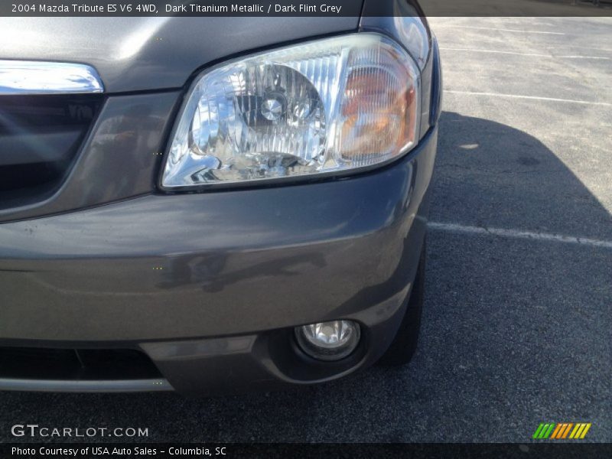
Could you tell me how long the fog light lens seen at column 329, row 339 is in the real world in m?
0.11
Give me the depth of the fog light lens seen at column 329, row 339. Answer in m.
1.51
